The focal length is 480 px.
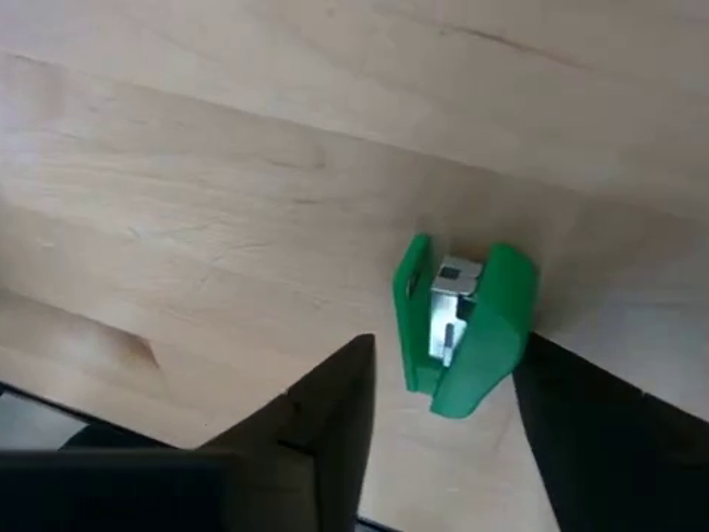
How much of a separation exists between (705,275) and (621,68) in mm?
37

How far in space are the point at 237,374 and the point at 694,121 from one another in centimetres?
12.0

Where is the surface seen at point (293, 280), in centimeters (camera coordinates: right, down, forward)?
(-1.3, 0.3, 10.4)

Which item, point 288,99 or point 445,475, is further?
point 445,475

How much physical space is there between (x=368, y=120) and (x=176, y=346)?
0.302ft

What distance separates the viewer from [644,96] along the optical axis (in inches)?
2.30

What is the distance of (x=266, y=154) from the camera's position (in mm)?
85

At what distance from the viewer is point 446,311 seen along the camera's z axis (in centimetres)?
8.3

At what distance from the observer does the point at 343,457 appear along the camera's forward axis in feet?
0.236

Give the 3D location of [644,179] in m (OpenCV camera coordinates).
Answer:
(0.042, -0.012, 0.065)

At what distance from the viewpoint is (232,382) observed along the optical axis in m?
0.139

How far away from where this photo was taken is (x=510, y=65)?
0.204ft

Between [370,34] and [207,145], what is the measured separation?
0.038 metres

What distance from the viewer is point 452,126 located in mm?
70

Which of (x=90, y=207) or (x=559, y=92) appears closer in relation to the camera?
(x=559, y=92)

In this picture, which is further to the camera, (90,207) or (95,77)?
(90,207)

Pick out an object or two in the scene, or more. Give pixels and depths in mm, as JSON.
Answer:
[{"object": "small green staple remover", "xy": [458, 321], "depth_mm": 83}]

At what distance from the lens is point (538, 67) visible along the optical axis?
0.061 meters
